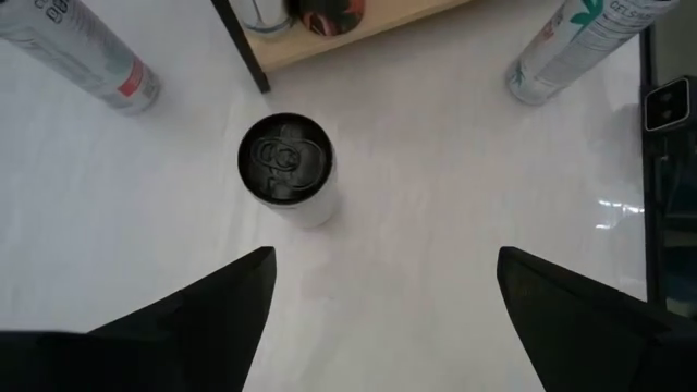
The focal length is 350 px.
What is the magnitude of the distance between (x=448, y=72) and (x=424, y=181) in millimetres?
125

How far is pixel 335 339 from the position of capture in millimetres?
331

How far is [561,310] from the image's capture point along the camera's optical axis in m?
0.077

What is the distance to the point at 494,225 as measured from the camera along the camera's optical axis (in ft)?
1.157

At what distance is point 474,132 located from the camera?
0.369 m

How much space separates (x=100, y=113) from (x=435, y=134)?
349mm

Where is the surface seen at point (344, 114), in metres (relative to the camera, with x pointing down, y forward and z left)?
(-0.088, 0.369, 0.007)

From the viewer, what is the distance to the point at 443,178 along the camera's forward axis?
0.360 metres

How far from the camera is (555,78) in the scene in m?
0.323

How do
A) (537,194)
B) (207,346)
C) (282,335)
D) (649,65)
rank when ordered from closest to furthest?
(207,346), (282,335), (537,194), (649,65)

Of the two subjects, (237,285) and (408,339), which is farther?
(408,339)

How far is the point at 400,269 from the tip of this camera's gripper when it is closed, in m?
0.242

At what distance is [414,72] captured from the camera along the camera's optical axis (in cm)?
37.9

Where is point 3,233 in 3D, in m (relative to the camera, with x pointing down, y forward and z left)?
(0.034, 0.340, 0.339)

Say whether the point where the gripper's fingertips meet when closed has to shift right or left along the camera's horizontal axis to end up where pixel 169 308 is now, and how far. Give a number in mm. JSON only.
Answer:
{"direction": "left", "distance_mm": 44}

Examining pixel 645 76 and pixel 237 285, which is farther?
pixel 645 76

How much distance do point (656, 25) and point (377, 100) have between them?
1.070 ft

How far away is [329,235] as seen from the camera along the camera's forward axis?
347 millimetres

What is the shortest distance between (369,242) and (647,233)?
0.284 meters

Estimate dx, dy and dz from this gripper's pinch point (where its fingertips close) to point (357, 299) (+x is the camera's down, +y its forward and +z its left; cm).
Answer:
(7.8, 22.8, 0.4)

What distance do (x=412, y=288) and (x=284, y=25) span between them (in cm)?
27.4

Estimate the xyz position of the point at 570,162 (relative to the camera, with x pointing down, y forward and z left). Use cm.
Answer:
(-3.8, 36.6, -22.8)

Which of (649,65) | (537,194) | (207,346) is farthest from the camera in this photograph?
(649,65)

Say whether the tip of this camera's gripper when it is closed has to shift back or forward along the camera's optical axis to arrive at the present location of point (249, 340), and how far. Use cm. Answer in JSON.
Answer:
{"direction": "back", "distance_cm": 2.2}

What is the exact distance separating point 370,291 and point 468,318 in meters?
0.098

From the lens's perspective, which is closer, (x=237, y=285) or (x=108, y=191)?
(x=237, y=285)

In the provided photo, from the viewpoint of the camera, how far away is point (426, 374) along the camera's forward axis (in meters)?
0.328
